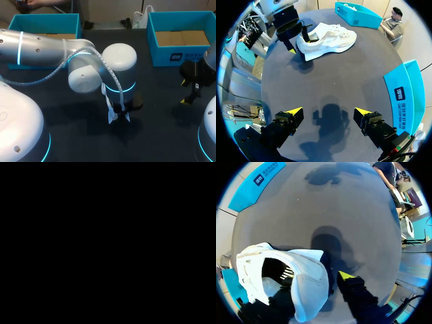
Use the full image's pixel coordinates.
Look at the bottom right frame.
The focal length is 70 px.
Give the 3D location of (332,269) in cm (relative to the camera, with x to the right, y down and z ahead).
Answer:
(2.0, 5.6, 15.2)

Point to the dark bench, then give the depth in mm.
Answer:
(317, 205), 161 mm

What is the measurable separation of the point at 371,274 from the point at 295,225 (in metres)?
0.237

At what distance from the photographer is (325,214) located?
0.524 ft

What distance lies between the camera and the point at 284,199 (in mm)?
164

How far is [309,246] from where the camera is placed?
0.155 m

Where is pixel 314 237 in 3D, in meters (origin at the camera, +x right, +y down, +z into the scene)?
(-0.018, -0.015, 0.156)

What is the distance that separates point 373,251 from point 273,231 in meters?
0.272

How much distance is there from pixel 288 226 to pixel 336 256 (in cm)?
13.6

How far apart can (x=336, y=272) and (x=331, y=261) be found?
0.029m

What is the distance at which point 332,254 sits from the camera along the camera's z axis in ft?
0.505

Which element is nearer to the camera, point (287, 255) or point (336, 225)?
point (287, 255)

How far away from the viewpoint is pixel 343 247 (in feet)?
0.508

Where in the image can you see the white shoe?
(305, 276)

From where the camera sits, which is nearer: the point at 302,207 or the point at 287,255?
the point at 287,255

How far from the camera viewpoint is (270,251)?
0.074 metres

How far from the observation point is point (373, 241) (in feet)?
0.509

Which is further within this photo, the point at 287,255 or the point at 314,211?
the point at 314,211

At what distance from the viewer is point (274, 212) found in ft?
0.529
